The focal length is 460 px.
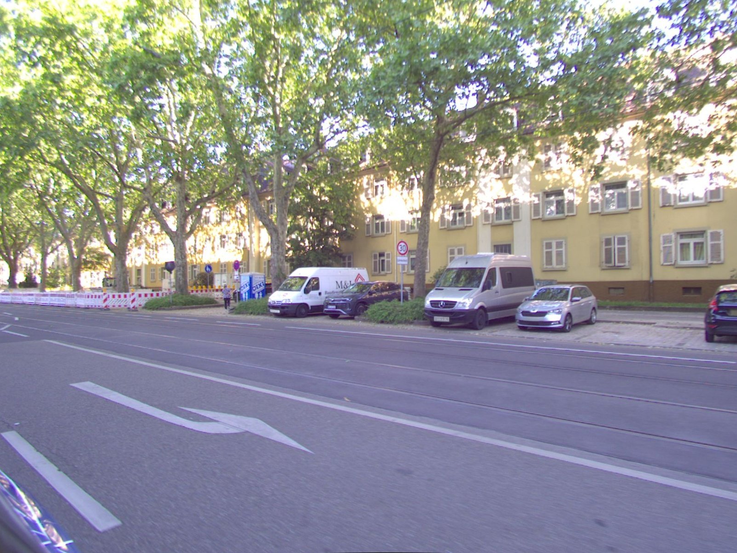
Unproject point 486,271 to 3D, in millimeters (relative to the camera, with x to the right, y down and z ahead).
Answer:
(4114, -169, 15868)

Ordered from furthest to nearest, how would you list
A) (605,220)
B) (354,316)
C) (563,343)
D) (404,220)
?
1. (404,220)
2. (605,220)
3. (354,316)
4. (563,343)

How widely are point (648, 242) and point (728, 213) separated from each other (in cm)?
360

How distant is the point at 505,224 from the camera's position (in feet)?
94.6

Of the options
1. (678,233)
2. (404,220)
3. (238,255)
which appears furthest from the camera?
(238,255)

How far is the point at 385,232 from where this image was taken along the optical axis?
116 feet

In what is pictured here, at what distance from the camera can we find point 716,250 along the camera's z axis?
21413 mm

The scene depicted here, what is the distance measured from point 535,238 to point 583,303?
12.9m

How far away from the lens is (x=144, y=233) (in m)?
62.1

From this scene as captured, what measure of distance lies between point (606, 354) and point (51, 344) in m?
14.5

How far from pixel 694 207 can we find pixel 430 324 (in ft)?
51.2

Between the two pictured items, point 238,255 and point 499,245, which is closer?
point 499,245

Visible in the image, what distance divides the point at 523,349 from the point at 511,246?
62.1 ft

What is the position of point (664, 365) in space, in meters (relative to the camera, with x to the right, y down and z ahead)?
(5.32, 1.56, 8.01)

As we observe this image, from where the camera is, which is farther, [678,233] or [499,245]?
[499,245]

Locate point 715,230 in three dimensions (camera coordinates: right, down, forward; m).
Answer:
(16.79, -2.17, 21.48)

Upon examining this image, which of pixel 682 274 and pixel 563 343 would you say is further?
pixel 682 274

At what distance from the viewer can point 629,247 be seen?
2395 centimetres

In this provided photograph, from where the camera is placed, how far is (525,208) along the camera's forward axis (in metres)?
27.8

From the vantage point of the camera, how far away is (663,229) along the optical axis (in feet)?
75.3

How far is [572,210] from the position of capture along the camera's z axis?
25.9 meters

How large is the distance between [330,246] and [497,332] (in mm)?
25348

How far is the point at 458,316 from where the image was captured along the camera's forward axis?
14.8 metres
